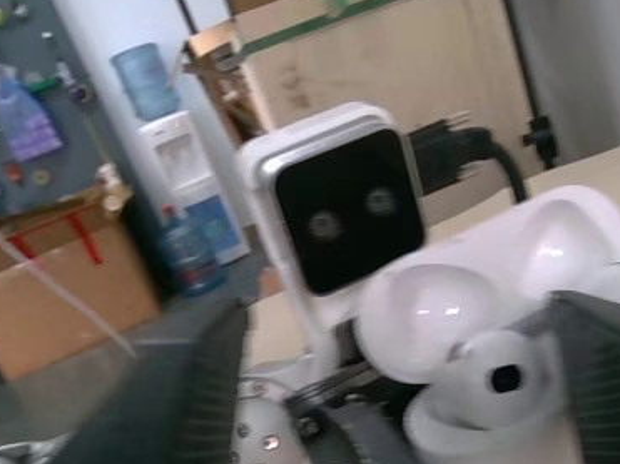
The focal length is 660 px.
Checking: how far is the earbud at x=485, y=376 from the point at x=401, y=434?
approx 2.8 cm
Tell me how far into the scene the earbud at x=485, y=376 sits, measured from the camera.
Estimated at 10.1 cm.
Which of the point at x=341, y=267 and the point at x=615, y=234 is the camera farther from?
It's the point at x=341, y=267.
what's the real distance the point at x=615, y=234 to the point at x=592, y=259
Just about 0.7 cm.
